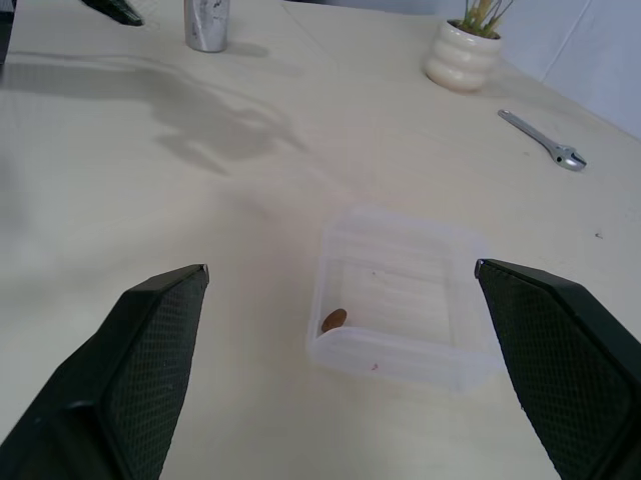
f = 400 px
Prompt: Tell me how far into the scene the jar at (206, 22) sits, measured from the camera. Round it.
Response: about 18 in

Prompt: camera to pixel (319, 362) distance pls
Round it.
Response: about 8 in

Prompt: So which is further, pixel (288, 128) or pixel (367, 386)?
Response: pixel (288, 128)

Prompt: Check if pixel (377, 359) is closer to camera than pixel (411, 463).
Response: no

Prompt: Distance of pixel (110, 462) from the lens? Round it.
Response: about 2 in

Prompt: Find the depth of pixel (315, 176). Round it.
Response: about 13 in

